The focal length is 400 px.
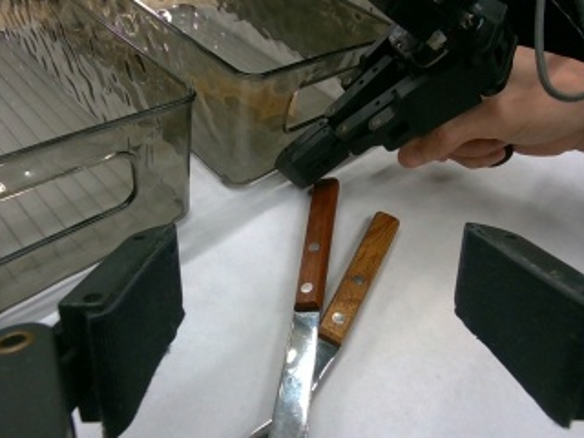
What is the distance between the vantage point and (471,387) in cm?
18.6

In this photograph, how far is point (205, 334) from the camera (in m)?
0.179

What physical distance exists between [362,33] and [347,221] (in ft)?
0.500

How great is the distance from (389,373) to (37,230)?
0.604 ft

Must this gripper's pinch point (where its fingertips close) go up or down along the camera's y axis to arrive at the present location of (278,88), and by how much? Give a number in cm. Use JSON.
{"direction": "up", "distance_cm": 7.7}

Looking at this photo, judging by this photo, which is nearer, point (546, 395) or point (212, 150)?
point (546, 395)

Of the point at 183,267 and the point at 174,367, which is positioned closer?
the point at 174,367

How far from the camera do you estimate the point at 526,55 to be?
21.2 centimetres

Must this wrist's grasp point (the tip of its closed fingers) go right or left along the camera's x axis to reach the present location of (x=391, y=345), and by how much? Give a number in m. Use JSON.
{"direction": "right", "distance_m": 0.040}

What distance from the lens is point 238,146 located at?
225 millimetres

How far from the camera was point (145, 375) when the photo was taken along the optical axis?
0.269 feet

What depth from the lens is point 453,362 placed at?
19.4 centimetres

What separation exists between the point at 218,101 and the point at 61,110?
0.128m

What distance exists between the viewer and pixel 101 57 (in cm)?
22.1

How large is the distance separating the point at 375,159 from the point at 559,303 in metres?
0.240

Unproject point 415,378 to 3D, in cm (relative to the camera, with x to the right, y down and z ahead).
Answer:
(5.7, 7.4, 18.4)

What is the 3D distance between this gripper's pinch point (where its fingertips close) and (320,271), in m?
0.089

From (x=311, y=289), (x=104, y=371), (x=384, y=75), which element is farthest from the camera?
(x=384, y=75)

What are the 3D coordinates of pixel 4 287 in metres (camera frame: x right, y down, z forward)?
(-0.116, 0.028, 0.157)

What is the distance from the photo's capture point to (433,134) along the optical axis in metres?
0.219

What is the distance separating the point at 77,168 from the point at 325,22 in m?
0.246

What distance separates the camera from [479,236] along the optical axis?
0.292 ft

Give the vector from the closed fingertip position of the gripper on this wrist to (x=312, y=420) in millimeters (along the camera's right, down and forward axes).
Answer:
(0, 76, 49)

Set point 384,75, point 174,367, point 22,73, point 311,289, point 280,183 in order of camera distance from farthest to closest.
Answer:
point 22,73
point 280,183
point 384,75
point 311,289
point 174,367

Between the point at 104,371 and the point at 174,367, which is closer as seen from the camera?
the point at 104,371

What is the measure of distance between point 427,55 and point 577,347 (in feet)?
0.547

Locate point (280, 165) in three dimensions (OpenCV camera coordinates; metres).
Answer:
(-0.007, -0.033, 0.246)
